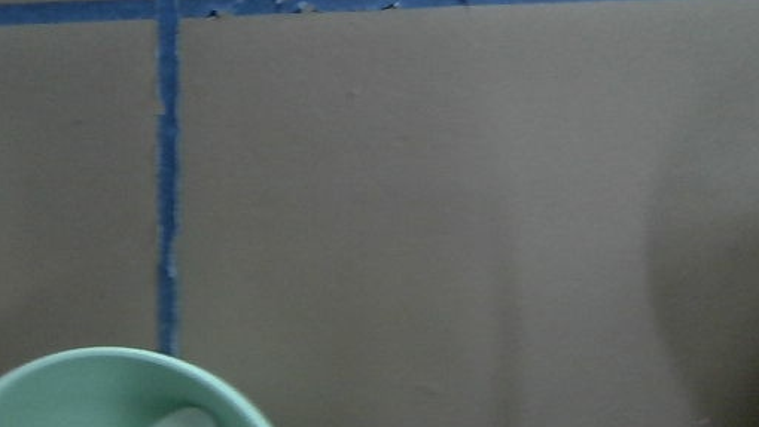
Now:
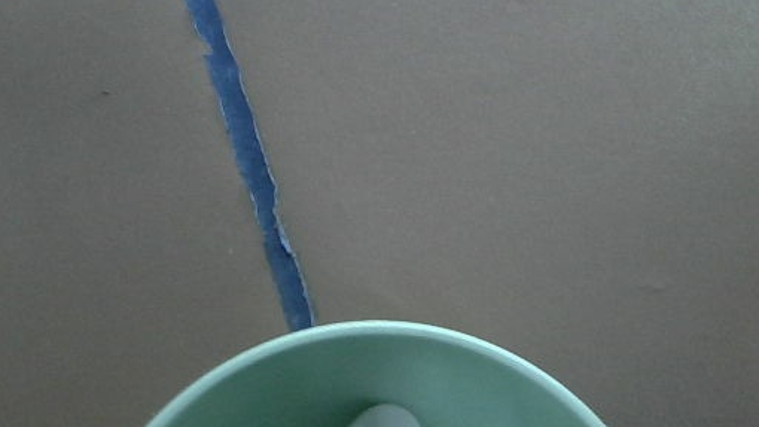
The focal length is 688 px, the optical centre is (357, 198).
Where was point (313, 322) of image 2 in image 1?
[172, 332]
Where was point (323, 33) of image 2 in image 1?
[248, 122]
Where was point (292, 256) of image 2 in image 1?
[173, 280]
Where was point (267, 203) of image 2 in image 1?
[167, 236]
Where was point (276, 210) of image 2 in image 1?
[172, 243]
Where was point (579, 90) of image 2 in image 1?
[425, 221]
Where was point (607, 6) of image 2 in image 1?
[470, 163]
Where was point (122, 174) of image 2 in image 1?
[74, 185]
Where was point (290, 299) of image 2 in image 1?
[164, 311]
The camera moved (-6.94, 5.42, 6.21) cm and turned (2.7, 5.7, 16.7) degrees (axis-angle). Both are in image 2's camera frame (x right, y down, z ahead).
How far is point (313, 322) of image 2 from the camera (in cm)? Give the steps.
Match in image 1: (172, 332)
Lens distortion: small
With the camera's turn undone = (172, 332) rotated by (-2.7, -5.7, -16.7) degrees = (148, 430)
Parallax in x = 148 - 313 = -165 px
Pixels from centre = 148 - 357 = -209 px
Depth = (focal length · move right - pixels from centre · move ahead) / parallax = (688 · (-6.94) - (-209) · 6.21) / (-165) = (-4774.72 - (-1297.89)) / (-165) = -3476.83 / (-165) = 21.1 cm
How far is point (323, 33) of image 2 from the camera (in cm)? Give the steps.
Match in image 1: (248, 122)
Lens distortion: small
With the camera's turn undone = (248, 122) rotated by (-2.7, -5.7, -16.7) degrees = (165, 198)
Parallax in y = 198 - 33 = 165 px
Pixels from centre = 198 - 198 = 0 px
Depth = (focal length · move down - pixels from centre · move ahead) / parallax = (688 · 5.42 - 0 · 6.21) / 165 = (3728.96 - 0) / 165 = 3728.96 / 165 = 22.6 cm
